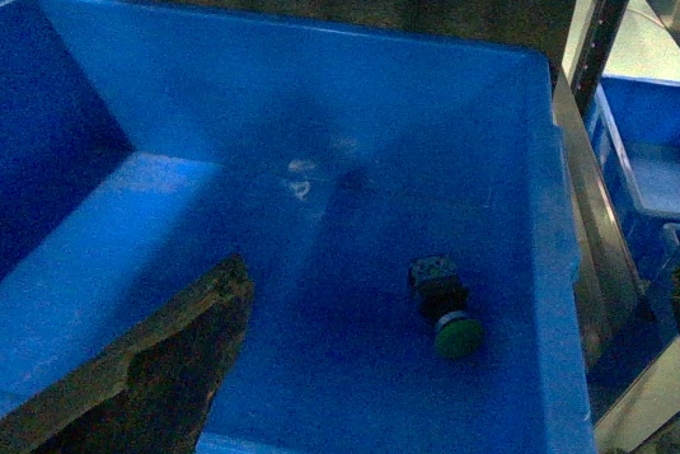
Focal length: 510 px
The lateral move that lines the hand up with the green button near (459, 338) is 2.1cm right.
To bring the jaws onto the green button near (459, 338) vertically in the wrist view, the gripper should travel 21.9cm down.
The fingertips would draw level with the green button near (459, 338) after a forward move of 17.1cm.
